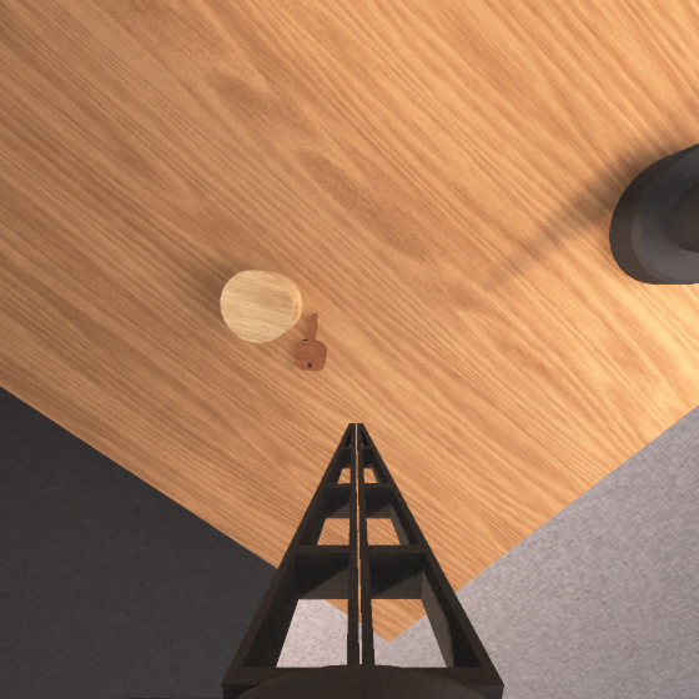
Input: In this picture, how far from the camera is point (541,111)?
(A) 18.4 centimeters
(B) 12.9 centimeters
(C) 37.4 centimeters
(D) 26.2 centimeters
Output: A
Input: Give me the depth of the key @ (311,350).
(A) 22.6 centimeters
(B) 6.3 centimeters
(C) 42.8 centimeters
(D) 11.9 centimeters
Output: A
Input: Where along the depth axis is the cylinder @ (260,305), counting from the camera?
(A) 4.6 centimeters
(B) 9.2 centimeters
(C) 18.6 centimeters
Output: C
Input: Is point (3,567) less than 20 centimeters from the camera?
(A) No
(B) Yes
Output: A
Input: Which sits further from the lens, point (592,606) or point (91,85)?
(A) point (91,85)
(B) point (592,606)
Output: B
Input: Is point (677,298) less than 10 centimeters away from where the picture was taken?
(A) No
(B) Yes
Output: A
